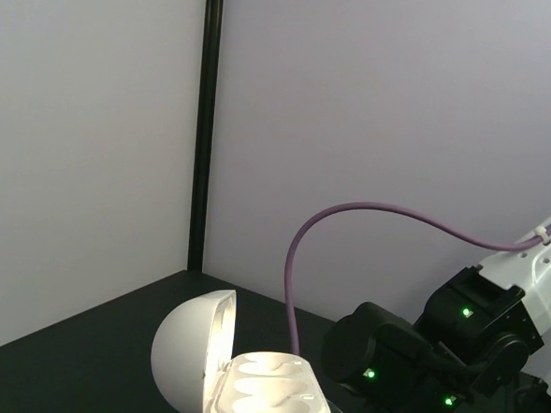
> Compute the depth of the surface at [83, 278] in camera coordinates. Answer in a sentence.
The depth of the surface at [83, 278] is 0.788 m.
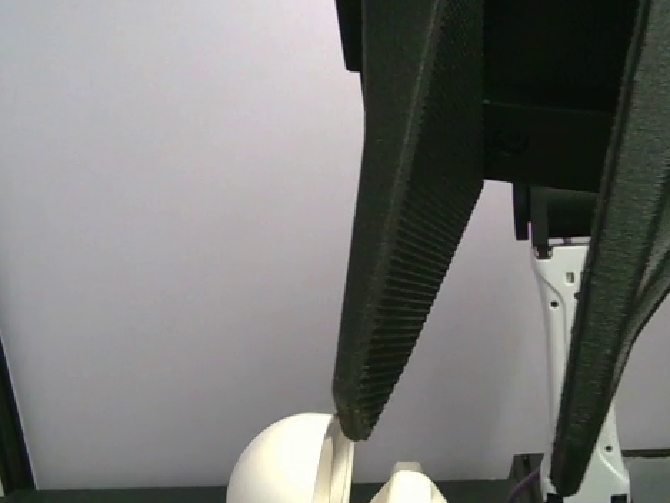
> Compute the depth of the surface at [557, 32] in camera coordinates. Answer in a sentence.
The depth of the surface at [557, 32] is 0.116 m.
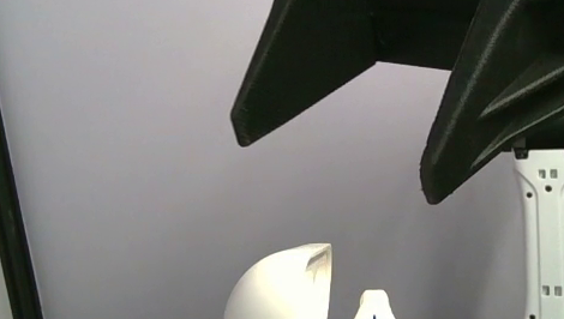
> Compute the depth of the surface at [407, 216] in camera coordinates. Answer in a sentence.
The depth of the surface at [407, 216] is 0.769 m.
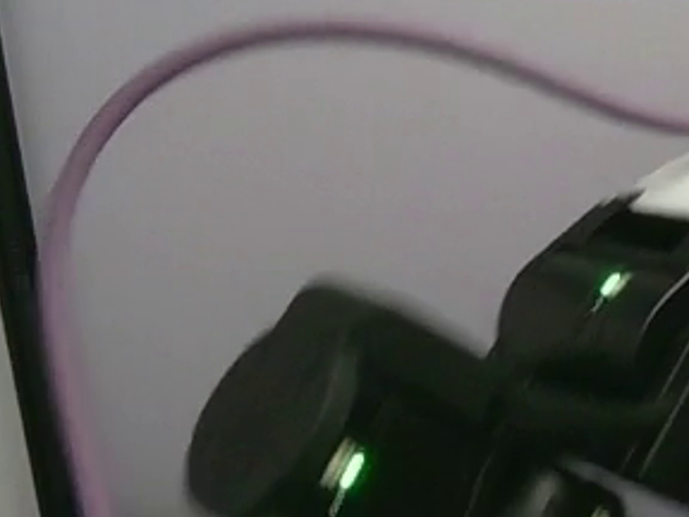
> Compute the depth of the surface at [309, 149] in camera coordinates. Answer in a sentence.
The depth of the surface at [309, 149] is 0.877 m.
